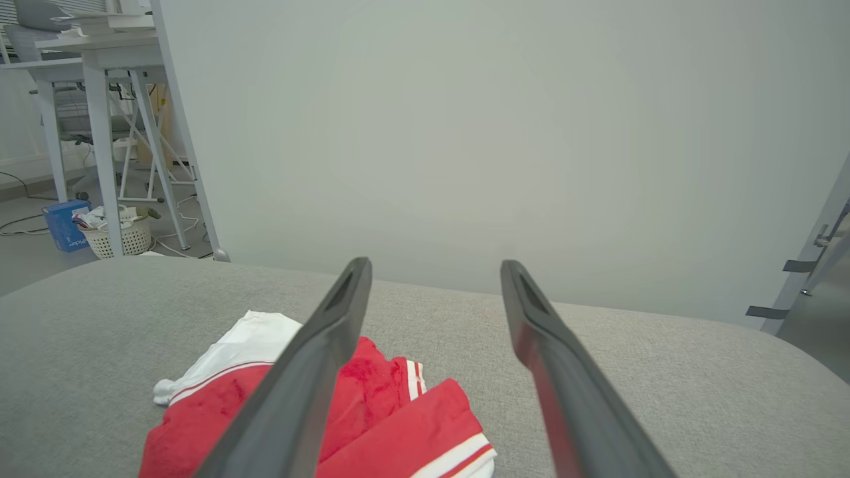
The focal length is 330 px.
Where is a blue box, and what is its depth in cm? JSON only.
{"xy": [69, 238], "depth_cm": 134.9}
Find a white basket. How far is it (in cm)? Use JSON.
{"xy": [137, 233], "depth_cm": 130.0}
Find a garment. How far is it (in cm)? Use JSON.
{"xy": [402, 432], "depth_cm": 19.7}
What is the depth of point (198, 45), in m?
0.62
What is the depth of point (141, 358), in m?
0.31
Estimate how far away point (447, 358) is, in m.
0.32
